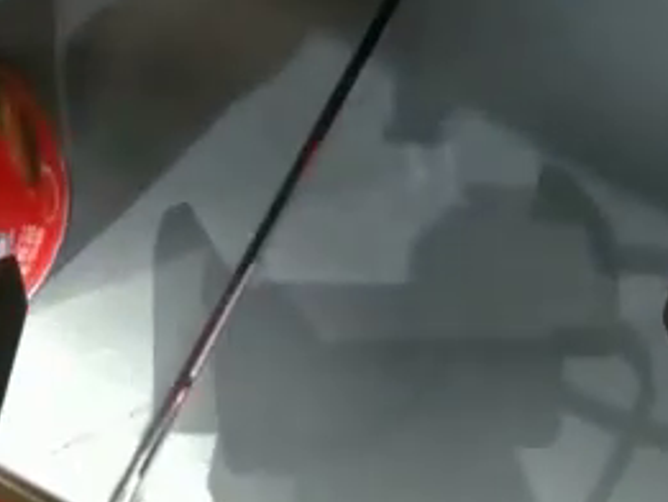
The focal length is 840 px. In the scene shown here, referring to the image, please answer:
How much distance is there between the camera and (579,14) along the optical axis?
0.737ft

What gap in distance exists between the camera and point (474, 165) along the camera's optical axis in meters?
0.216

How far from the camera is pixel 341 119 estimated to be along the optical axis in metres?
0.214

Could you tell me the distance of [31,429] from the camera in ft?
0.635

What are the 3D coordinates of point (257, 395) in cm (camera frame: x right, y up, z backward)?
(-1.9, -3.5, -20.1)

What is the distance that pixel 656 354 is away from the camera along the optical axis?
21.4cm

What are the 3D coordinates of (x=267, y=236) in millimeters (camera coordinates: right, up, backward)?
(-17, 3, -207)

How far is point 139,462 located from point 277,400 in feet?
0.118

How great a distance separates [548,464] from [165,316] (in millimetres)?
101

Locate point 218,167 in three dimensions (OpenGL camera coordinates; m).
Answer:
(-0.029, 0.020, -0.208)

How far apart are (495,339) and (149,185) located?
3.66 inches

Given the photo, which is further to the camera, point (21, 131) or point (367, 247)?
point (367, 247)

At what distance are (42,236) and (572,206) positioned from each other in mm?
129

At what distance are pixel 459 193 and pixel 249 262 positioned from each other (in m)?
0.055

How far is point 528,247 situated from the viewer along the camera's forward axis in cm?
21.4

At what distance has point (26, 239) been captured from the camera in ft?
0.588

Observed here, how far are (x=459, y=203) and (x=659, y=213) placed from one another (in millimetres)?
52

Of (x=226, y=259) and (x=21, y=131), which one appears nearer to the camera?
(x=21, y=131)

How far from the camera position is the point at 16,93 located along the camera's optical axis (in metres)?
0.203

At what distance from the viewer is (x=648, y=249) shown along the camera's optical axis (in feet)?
0.715
